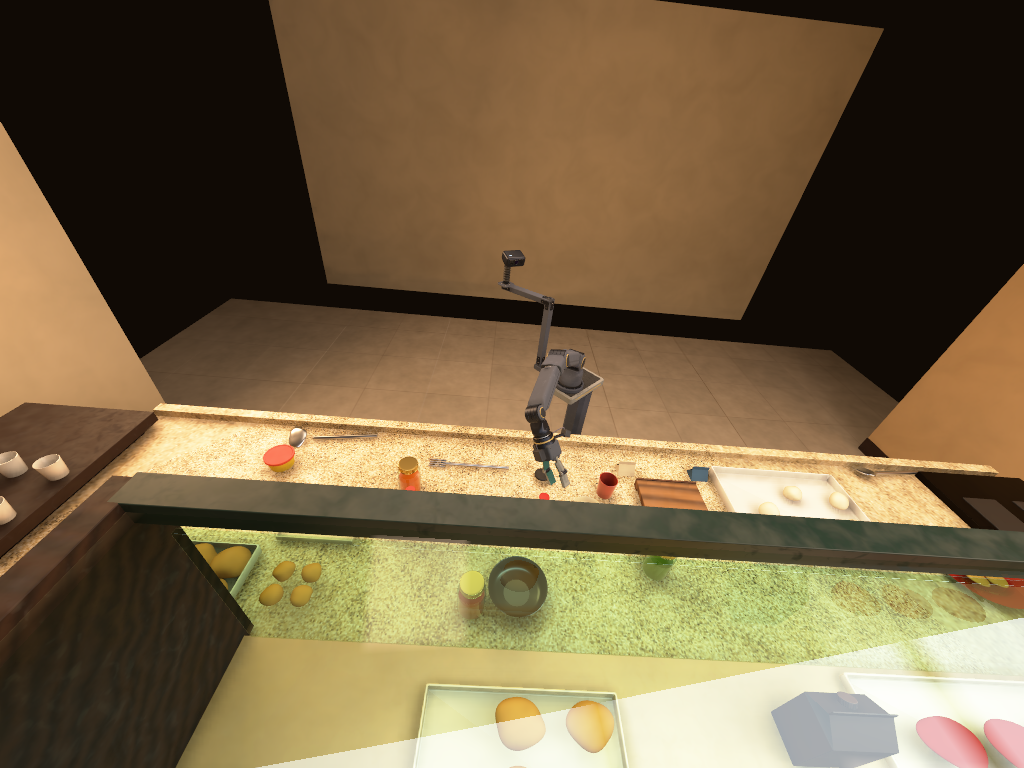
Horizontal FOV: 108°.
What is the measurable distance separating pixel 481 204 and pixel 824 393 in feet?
13.302

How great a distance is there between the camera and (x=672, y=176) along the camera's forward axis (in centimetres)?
403.0

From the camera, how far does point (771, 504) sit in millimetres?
1290

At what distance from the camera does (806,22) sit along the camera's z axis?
3.313 meters

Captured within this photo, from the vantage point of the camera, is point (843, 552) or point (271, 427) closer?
point (843, 552)

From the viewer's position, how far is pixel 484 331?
13.569 ft

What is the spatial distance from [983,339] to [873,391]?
1.696 m

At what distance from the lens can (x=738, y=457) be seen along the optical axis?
1.535 m

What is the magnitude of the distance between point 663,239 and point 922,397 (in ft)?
8.994

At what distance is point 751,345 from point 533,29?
12.867 ft

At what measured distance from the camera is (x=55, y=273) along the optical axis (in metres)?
1.760

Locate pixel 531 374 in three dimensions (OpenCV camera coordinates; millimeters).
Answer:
(183, -89, 3545)

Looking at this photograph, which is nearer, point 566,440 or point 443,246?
point 566,440

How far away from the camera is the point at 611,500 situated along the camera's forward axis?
1315 mm

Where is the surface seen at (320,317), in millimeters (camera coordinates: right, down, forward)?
(-2063, -716, 4064)

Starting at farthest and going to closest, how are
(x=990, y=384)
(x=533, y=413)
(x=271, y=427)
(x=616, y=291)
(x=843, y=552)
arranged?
(x=616, y=291) > (x=990, y=384) > (x=271, y=427) > (x=533, y=413) > (x=843, y=552)

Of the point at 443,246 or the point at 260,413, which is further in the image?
the point at 443,246

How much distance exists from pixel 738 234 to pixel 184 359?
227.13 inches

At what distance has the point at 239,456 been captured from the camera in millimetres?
1325

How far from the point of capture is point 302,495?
1.948ft

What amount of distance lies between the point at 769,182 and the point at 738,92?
0.972 metres

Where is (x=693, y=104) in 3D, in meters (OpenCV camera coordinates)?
(1.763, -2.715, 3.664)

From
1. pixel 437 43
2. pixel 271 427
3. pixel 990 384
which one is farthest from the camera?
pixel 437 43
